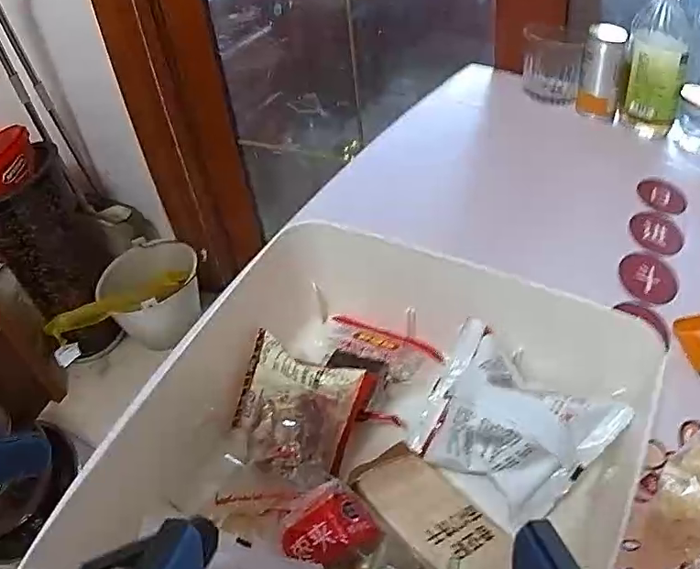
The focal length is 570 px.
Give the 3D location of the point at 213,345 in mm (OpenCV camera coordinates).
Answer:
(-79, 34, 318)

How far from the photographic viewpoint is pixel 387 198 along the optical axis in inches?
20.50

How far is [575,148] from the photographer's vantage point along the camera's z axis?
1.864 ft

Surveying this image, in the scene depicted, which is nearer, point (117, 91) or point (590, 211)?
point (590, 211)

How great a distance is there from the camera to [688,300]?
1.327 feet

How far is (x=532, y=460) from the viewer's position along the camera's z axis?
0.274 metres

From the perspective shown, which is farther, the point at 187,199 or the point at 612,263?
the point at 187,199

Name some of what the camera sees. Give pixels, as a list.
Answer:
- bin (639, 391)

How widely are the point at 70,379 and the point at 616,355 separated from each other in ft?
4.576

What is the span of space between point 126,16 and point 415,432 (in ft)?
3.307

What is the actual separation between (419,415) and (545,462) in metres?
0.095

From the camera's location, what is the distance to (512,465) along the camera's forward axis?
0.280 meters

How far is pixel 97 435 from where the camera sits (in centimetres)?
121.4

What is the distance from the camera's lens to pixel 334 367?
35.5cm

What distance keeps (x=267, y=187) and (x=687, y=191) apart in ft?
2.960

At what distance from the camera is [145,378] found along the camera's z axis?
4.343ft

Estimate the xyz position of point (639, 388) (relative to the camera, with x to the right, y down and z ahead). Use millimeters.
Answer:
(164, 54, 284)

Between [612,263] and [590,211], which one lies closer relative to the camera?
[612,263]
